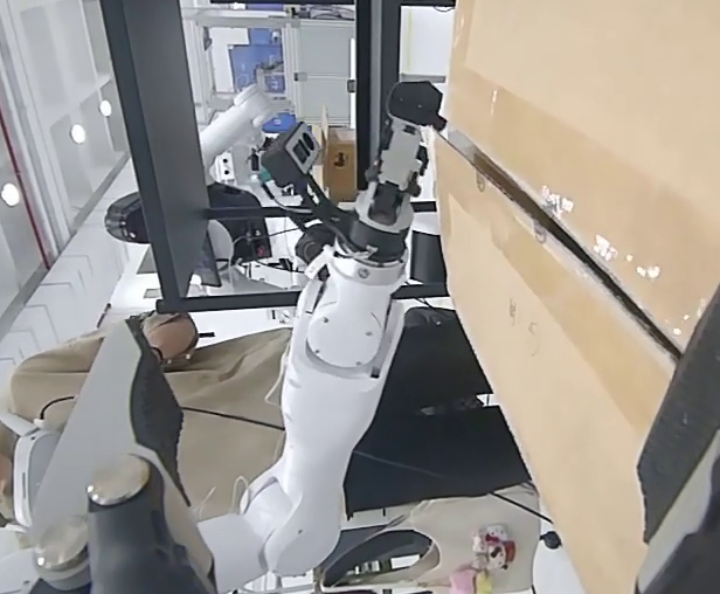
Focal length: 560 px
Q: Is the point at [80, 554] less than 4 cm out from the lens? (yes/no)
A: No.
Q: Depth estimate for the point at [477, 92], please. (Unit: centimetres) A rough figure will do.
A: 25
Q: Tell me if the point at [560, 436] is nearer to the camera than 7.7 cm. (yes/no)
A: No.
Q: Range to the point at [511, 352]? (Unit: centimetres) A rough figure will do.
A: 24
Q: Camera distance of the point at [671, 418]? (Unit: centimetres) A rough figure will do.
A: 8
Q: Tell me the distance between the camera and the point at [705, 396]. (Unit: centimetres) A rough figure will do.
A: 8
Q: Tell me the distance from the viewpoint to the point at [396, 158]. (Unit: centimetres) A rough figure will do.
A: 49
